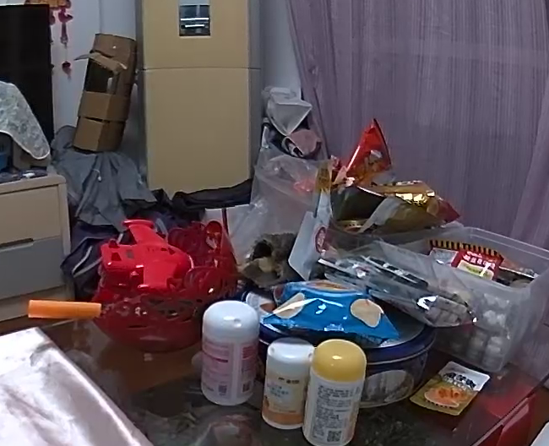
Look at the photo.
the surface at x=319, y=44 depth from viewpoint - 210.3 cm
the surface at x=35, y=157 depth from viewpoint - 159.1 cm
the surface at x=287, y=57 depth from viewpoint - 225.4 cm
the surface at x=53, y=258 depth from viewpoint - 164.0 cm
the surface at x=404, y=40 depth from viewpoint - 179.1 cm
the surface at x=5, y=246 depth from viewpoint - 152.5 cm
